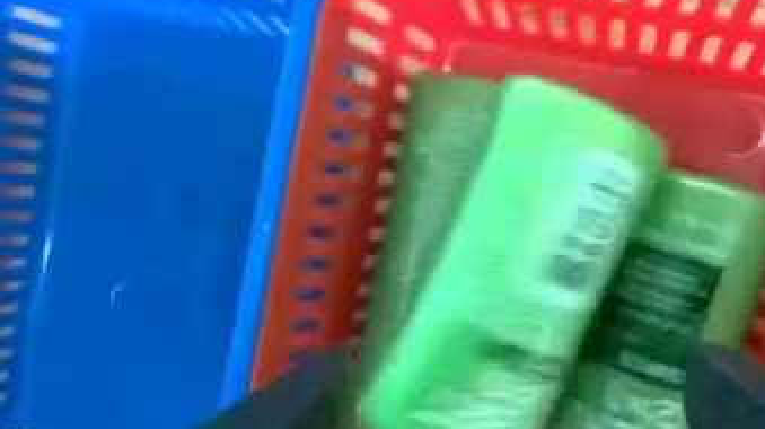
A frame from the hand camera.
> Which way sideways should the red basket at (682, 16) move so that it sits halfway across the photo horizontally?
left
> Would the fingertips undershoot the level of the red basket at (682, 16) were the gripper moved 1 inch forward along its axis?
yes
